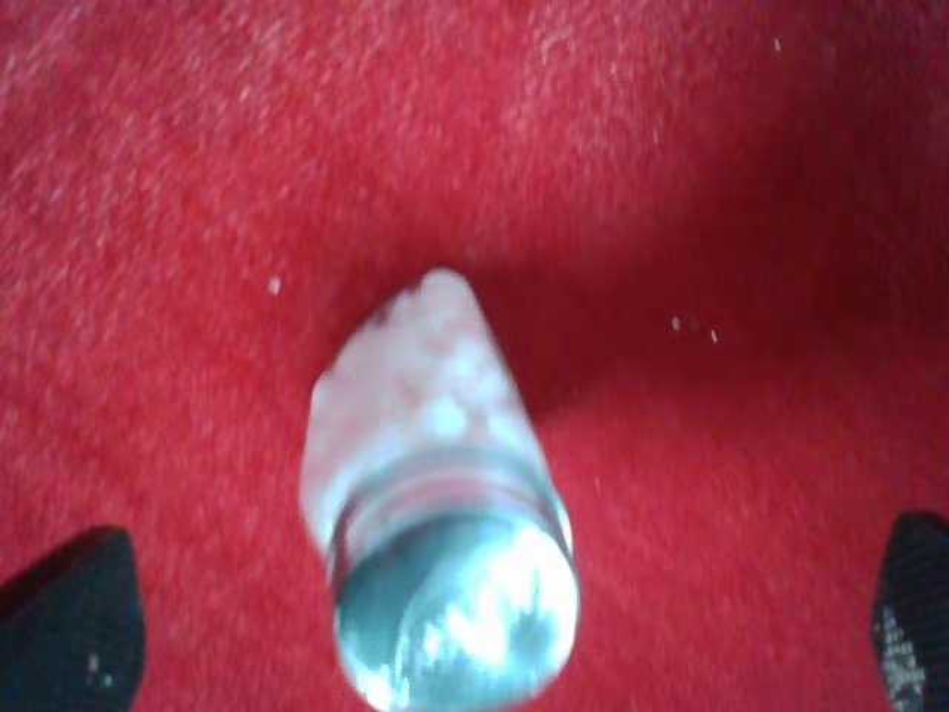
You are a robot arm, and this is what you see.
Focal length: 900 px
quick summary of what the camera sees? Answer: A small clear container with a shiny metal cap is on a fuzzy red fabric, with dark gripper fingertips at the lower left and right edges.
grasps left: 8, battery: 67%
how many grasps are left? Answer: There are 8 grasps left.
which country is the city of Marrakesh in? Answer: Marrakesh is in Morocco.
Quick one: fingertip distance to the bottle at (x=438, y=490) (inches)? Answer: 0.7
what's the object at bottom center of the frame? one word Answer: Bottle
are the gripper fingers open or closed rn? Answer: Open
